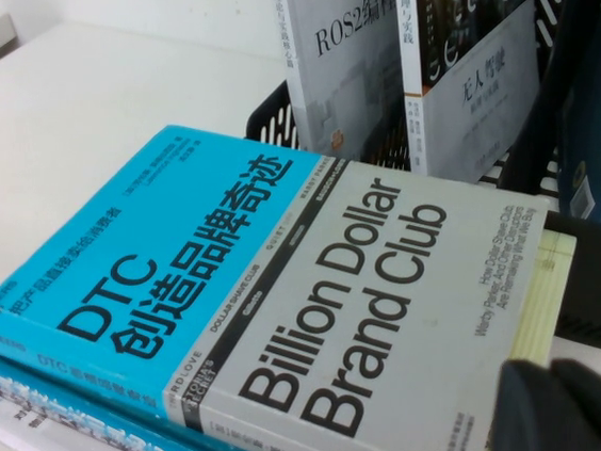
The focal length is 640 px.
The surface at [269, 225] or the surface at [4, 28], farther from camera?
the surface at [4, 28]
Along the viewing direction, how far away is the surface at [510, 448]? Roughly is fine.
~4 inches
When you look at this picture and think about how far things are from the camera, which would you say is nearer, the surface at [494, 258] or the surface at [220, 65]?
the surface at [494, 258]
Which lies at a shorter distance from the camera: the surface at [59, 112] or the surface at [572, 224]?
the surface at [572, 224]
